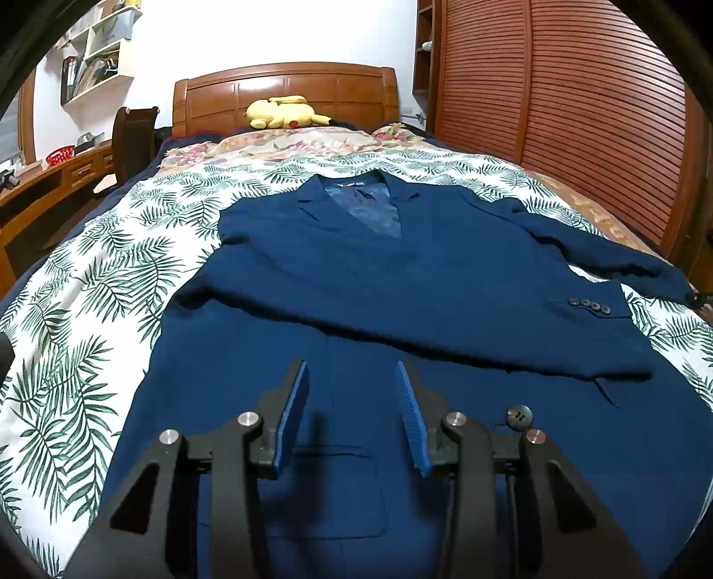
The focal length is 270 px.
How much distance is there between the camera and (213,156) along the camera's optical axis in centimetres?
102.2

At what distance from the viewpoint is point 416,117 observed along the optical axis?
1667 mm

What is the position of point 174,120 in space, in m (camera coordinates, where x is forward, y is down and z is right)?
(1.150, -1.082, -1.116)

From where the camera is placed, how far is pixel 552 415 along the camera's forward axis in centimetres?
12.9

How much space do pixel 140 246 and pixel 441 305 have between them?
1.319ft

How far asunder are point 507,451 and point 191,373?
0.569ft

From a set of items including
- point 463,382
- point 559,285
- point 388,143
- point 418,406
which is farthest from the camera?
point 388,143

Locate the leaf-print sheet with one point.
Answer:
(89, 267)

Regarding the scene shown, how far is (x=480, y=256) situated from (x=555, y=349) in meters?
0.152

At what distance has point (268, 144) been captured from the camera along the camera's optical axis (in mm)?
1112

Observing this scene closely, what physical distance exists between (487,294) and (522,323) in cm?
4.7

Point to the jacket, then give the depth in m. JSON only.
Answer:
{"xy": [401, 276], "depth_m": 0.256}

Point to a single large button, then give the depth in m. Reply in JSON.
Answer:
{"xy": [519, 415], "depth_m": 0.132}

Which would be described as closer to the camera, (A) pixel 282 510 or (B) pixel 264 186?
(A) pixel 282 510

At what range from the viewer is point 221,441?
0.063m

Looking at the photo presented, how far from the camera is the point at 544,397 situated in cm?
14.1

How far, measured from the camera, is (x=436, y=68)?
1117 mm

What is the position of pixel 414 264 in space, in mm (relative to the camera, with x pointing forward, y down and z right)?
(281, -33, 62)

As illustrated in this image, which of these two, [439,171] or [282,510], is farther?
[439,171]

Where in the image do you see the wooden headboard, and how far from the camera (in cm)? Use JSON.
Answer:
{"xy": [285, 89], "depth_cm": 128.0}

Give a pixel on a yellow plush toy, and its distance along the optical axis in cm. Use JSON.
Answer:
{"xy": [285, 111], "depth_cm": 121.0}

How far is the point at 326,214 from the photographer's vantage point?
1.233 ft
